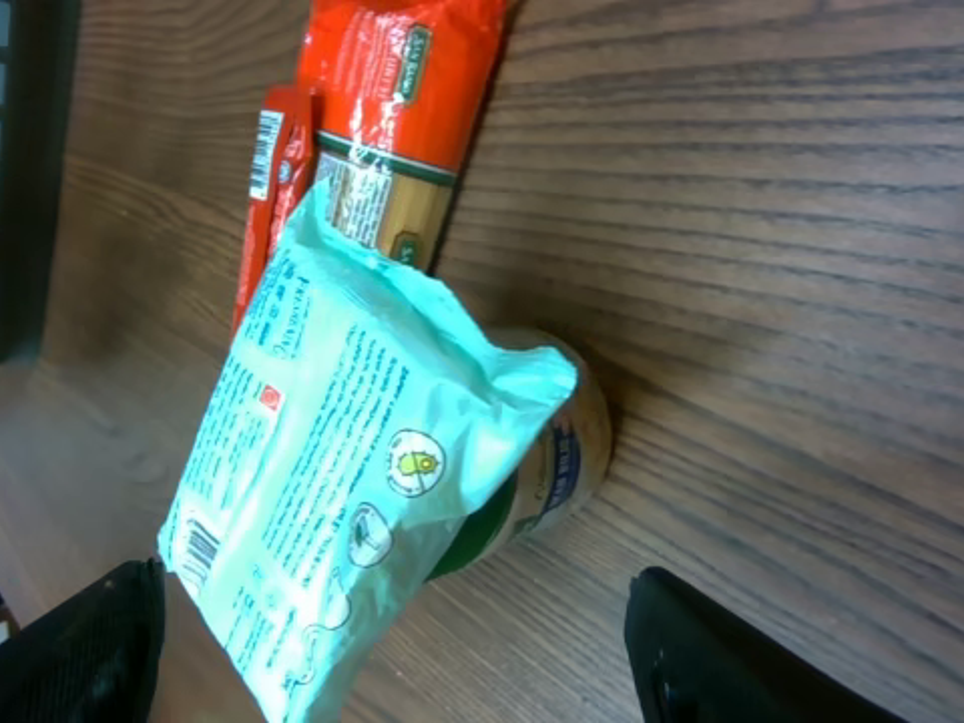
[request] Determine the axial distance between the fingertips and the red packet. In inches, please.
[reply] 6.8 in
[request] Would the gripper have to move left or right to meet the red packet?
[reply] left
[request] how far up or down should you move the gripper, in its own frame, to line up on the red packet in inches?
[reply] up: 1.4 in
